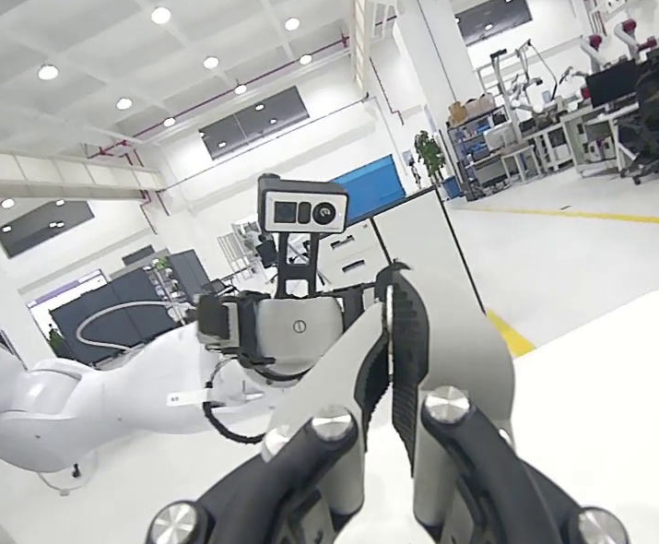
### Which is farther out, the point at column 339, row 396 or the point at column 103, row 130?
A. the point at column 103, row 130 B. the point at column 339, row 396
A. the point at column 103, row 130

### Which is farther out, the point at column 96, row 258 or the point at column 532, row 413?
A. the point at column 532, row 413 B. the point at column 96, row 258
B. the point at column 96, row 258

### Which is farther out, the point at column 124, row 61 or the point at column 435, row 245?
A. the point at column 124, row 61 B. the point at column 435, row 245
A. the point at column 124, row 61

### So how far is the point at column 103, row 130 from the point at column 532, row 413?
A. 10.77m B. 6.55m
B. 6.55m

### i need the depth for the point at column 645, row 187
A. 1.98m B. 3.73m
B. 3.73m

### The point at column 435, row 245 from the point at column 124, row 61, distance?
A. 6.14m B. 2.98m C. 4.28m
C. 4.28m

